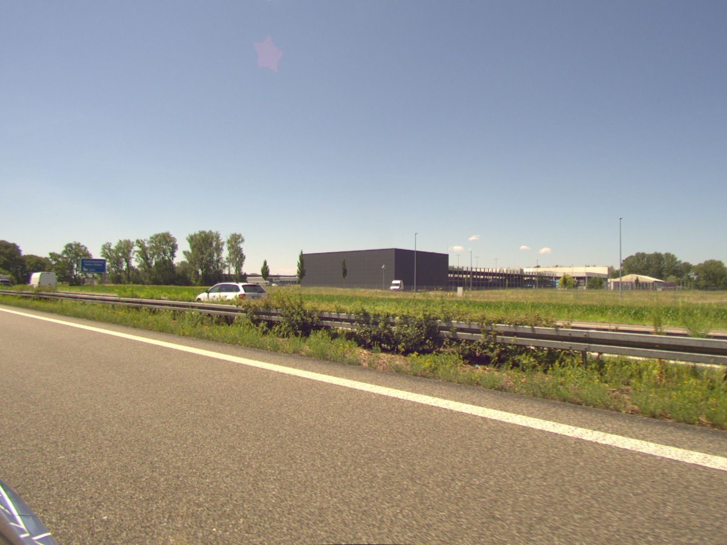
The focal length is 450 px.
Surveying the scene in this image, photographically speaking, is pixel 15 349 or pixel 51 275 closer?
pixel 15 349

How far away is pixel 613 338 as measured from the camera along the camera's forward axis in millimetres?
6351

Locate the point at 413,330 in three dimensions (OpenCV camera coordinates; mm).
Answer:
(946, 1069, 8592)

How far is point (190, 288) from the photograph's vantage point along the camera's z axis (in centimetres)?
1476

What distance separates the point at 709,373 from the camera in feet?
20.6

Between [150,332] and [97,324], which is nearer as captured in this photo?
[150,332]

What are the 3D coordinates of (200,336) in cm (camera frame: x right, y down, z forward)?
(-413, 158, 1149)

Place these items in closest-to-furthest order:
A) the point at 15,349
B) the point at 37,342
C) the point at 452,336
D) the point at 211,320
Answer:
the point at 452,336, the point at 15,349, the point at 37,342, the point at 211,320

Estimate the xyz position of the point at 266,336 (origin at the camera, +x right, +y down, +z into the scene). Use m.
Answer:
(-2.59, 1.64, 12.04)

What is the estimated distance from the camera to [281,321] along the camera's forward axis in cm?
1145

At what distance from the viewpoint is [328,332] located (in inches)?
447

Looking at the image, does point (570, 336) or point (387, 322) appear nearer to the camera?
point (570, 336)

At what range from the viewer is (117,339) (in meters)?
11.5

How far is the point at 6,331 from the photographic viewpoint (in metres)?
13.4

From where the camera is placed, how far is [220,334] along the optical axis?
11.4 m

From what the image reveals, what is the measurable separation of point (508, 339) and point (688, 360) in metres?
2.40

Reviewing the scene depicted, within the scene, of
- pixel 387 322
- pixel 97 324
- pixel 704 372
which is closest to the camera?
pixel 704 372

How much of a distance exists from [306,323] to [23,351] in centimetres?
596

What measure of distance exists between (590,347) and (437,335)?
2620 millimetres

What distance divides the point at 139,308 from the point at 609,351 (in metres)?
16.2

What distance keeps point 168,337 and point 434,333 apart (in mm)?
7173

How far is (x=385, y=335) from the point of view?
9.13m

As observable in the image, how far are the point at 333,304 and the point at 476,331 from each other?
4207mm
